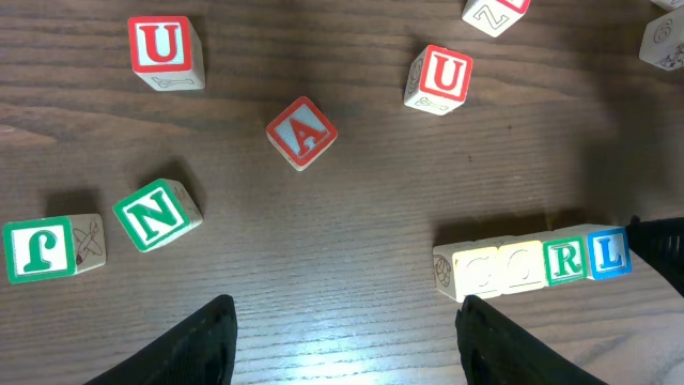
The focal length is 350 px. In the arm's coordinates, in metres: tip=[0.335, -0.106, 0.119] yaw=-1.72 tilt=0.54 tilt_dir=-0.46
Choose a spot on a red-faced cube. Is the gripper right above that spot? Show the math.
Red-faced cube: at (300, 132)
Going straight down, the gripper lands at: (306, 257)
Error right in the image ≈ -0.006 m
Error up in the image ≈ 0.073 m
Image right, in the arm's axes = (cos(yaw), sin(yaw)) = (cos(-1.72), sin(-1.72)) = (-0.149, -0.989)
Image up, in the arm's axes = (-sin(yaw), cos(yaw)) = (0.989, -0.149)
Move = error right · image right + error up · image up = -0.006 · (-0.149, -0.989) + 0.073 · (0.989, -0.149) = (0.073, -0.005) m
New position = tip + move = (0.335, -0.106) + (0.073, -0.005) = (0.408, -0.111) m
Length of the move = √(0.073² + (-0.005)²) = 0.073 m
Lined up (within 0.02 m)? 0.073 ≥ 0.02, so no
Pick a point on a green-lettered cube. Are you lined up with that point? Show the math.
Green-lettered cube: at (53, 245)
Going straight down, the gripper lands at: (306, 257)
Error right in the image ≈ -0.127 m
Error up in the image ≈ 0.011 m
Image right, in the arm's axes = (cos(yaw), sin(yaw)) = (cos(-1.72), sin(-1.72)) = (-0.149, -0.989)
Image up, in the arm's axes = (-sin(yaw), cos(yaw)) = (0.989, -0.149)
Move = error right · image right + error up · image up = -0.127 · (-0.149, -0.989) + 0.011 · (0.989, -0.149) = (0.030, 0.124) m
New position = tip + move = (0.335, -0.106) + (0.030, 0.124) = (0.365, 0.018) m
Length of the move = √(0.030² + 0.124²) = 0.128 m
Lined up (within 0.02 m)? 0.128 ≥ 0.02, so no
